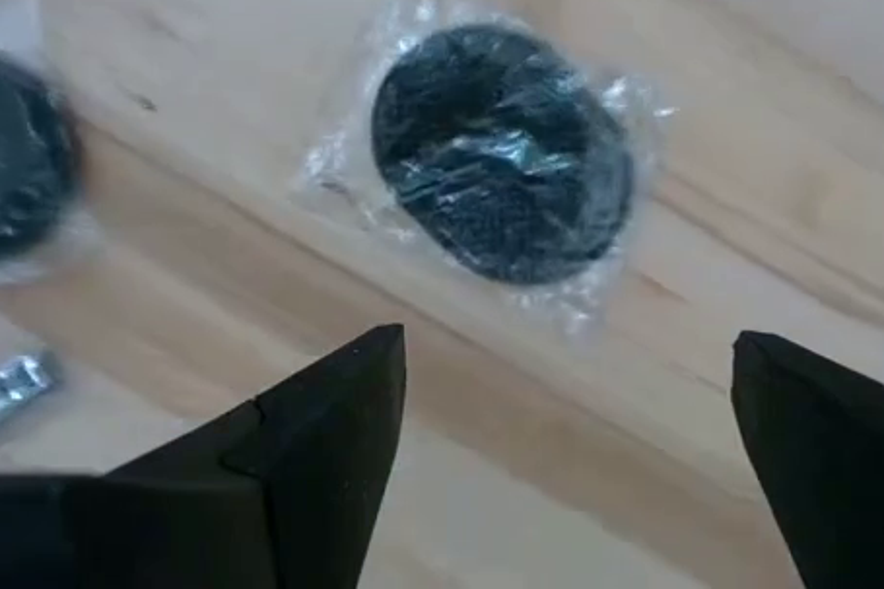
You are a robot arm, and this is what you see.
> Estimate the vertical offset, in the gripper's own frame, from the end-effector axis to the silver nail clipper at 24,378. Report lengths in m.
down by 0.065m
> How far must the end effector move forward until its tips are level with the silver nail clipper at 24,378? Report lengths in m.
~0.091m
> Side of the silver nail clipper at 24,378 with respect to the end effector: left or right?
left
